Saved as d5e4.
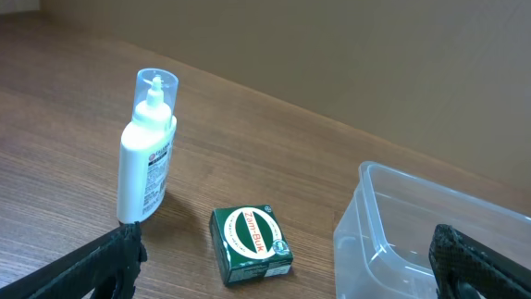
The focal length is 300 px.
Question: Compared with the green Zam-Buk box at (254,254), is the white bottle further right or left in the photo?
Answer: left

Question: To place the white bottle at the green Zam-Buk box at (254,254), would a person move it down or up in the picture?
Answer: down

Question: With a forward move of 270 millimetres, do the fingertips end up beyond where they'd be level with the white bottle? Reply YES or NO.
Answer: YES

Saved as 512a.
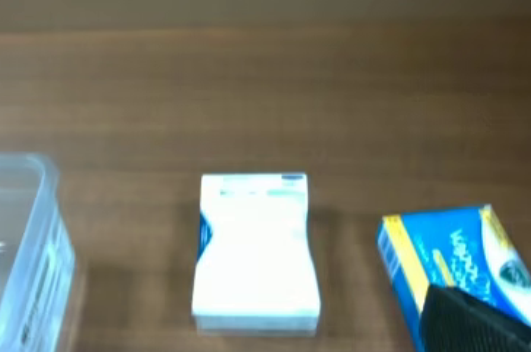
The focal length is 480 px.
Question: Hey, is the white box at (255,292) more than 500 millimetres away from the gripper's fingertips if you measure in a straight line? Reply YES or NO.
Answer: NO

